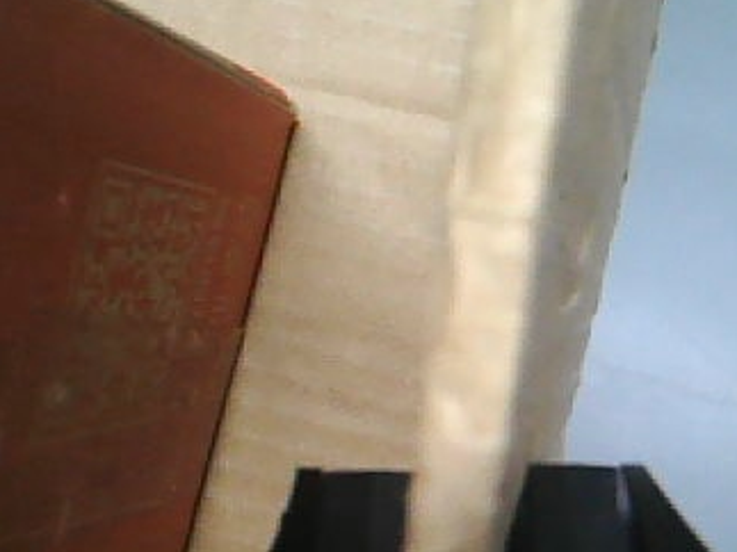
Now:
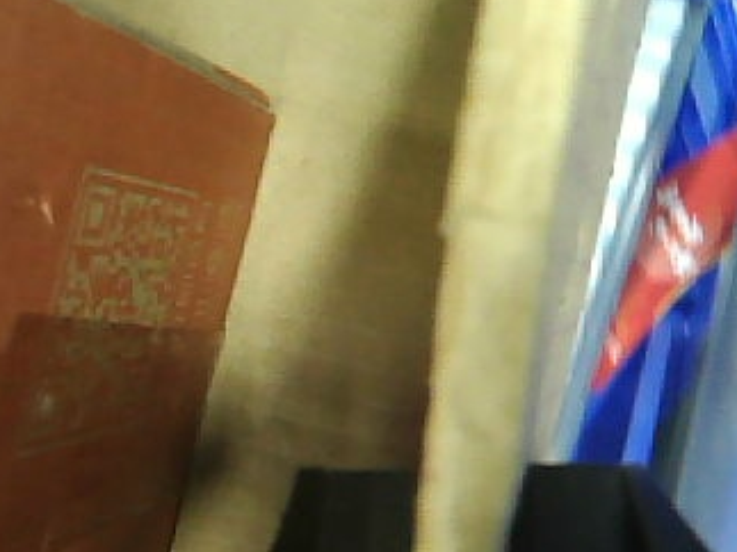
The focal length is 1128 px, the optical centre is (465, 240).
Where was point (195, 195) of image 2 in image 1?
[204, 189]
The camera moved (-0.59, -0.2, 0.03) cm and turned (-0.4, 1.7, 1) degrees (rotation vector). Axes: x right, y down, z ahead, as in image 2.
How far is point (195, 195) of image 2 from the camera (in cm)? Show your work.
Match in image 1: (204, 189)
Lens distortion: small
Without the rotation = (204, 189) rotated by (0.4, -1.7, -1) degrees = (167, 186)
Disparity in x = 167 − 195 = -28 px
Pixels from centre = 167 − 465 = -298 px
Depth = (focal length × move right − pixels from centre × move ahead) ÷ disparity = (1128 × (-0.59) − (-298) × 0.03) ÷ (-28) = (-665.52 − (-8.94)) ÷ (-28) = -656.58 ÷ (-28) = 23.4 cm
